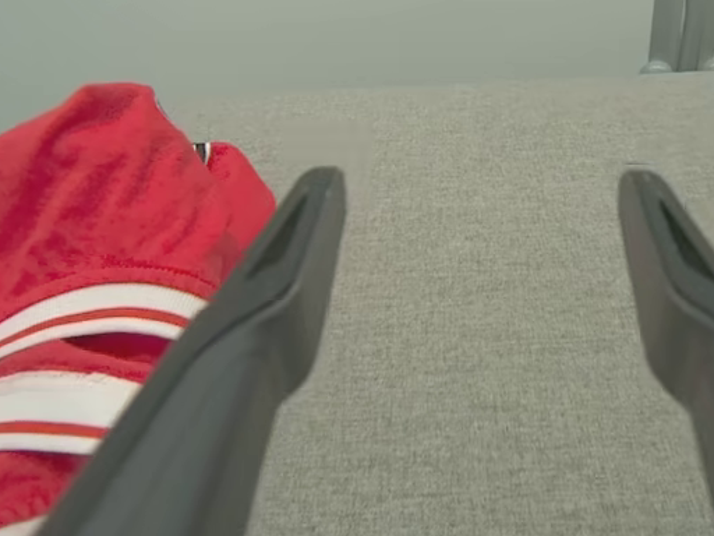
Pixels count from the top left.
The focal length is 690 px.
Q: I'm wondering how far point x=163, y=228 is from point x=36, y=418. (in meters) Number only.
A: 0.066
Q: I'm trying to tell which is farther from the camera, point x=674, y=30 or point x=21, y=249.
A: point x=674, y=30
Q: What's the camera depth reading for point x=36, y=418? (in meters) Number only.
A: 0.219
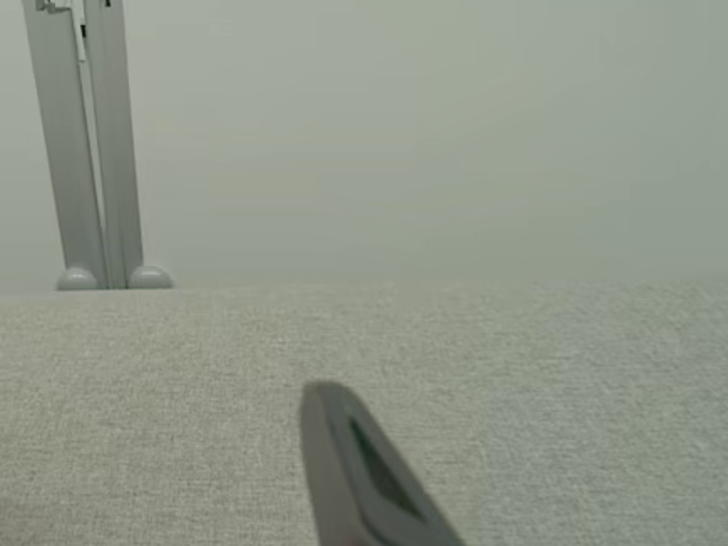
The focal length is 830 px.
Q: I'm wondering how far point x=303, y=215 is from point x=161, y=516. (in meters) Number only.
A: 0.474
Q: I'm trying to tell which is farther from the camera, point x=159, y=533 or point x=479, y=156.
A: point x=479, y=156
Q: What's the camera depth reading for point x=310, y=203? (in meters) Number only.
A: 0.727
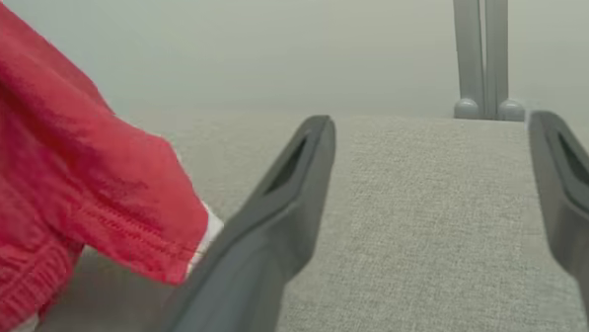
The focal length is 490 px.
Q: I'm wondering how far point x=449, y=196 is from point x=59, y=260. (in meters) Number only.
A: 0.225
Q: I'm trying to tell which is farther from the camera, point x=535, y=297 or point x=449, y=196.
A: point x=449, y=196
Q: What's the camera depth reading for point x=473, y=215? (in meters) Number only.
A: 0.312
